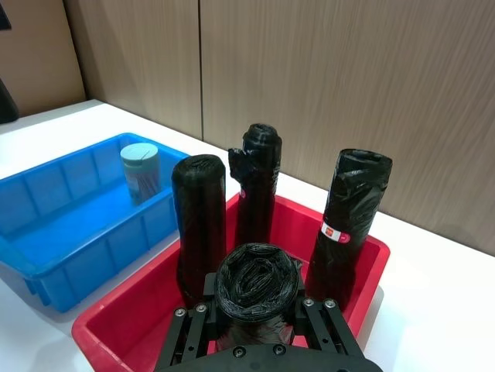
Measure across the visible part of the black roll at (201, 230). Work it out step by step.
True size ≈ 3.7 cm
Endpoints: (179, 231), (224, 230)
Size in the image = √((224 - 179)² + (231 - 230)²) = 45 px
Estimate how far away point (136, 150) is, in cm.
40.9
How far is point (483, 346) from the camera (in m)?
0.299
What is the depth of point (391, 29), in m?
0.359
